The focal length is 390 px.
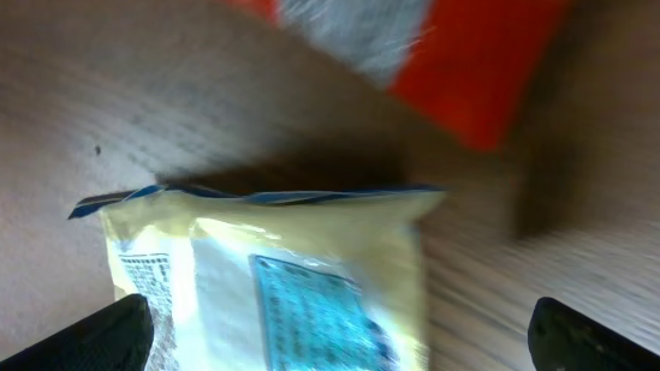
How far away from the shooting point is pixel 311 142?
13.2 centimetres

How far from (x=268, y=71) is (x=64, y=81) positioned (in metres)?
0.105

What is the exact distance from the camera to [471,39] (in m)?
0.087

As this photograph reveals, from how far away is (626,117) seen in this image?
0.313ft

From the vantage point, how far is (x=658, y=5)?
0.287 feet

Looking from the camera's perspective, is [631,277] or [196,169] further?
[196,169]

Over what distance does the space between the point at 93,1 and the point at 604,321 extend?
0.694 feet

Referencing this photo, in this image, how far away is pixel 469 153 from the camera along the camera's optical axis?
0.369 ft

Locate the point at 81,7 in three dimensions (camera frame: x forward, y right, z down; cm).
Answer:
(15.8, -10.1, -7.3)

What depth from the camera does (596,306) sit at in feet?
0.360

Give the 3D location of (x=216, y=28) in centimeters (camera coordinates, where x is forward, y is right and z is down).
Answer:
(13.5, -3.9, -5.5)

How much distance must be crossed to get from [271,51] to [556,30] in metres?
0.084

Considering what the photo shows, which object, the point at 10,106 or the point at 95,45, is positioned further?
the point at 10,106

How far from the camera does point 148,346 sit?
0.319 feet

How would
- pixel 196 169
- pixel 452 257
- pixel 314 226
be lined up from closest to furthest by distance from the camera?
pixel 314 226 < pixel 452 257 < pixel 196 169

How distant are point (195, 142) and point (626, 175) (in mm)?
141

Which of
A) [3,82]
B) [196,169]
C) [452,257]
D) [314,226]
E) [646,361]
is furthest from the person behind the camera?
[3,82]

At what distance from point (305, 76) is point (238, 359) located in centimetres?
9.1

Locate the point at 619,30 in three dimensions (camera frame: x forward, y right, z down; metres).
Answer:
(0.091, 0.070, -0.038)

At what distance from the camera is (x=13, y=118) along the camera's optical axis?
0.636 ft

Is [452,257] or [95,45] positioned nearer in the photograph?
[452,257]

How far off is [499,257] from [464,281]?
14 mm

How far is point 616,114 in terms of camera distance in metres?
0.096
